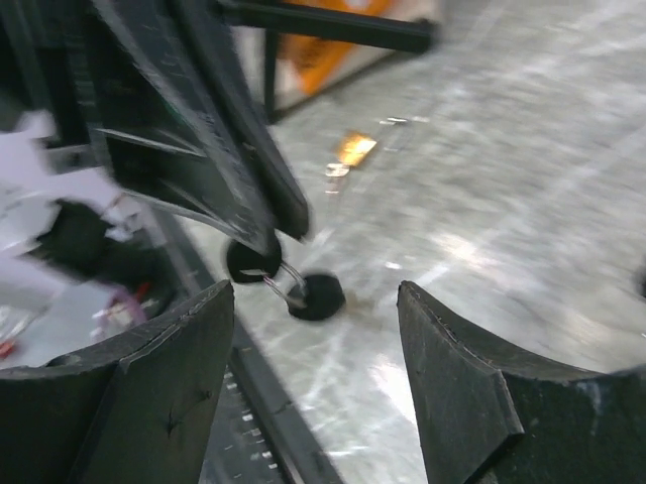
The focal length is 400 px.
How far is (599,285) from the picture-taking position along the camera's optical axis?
21.9 cm

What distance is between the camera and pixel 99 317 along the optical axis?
0.593m

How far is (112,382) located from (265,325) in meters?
0.311

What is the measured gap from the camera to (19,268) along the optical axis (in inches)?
28.32

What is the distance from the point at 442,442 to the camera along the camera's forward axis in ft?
0.299

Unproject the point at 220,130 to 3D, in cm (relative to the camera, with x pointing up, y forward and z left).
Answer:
(3.3, 12.1, 3.4)

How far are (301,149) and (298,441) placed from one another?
30.2 centimetres

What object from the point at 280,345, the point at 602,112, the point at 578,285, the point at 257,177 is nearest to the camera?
the point at 257,177

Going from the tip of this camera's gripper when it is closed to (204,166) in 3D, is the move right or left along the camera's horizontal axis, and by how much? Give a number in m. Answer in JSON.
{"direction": "left", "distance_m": 0.039}

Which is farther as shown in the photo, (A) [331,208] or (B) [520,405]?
(A) [331,208]

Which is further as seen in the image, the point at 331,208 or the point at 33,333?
the point at 33,333

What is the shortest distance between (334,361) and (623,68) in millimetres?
288

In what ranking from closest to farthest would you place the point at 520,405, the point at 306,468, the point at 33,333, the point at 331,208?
the point at 520,405
the point at 306,468
the point at 331,208
the point at 33,333

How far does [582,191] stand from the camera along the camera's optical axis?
9.67 inches

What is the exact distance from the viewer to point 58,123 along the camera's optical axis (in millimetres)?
145

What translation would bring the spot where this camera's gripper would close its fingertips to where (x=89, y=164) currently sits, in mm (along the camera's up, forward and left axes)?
(48, 7, 91)

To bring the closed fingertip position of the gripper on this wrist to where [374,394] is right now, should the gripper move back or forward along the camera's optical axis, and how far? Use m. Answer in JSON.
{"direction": "forward", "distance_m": 0.126}

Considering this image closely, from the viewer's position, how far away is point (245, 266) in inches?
5.78

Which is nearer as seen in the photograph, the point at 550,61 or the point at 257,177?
the point at 257,177

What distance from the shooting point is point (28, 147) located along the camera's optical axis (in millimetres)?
656

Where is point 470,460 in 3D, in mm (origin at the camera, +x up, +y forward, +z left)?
(-41, 73, -26)

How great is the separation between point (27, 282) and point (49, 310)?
0.064m

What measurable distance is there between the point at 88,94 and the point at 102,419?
119 mm

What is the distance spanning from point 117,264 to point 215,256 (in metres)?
0.141

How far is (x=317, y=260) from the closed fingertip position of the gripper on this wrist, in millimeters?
215

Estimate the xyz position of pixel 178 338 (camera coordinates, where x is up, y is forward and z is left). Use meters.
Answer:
(-0.023, 0.094, 0.036)

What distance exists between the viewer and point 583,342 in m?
0.212
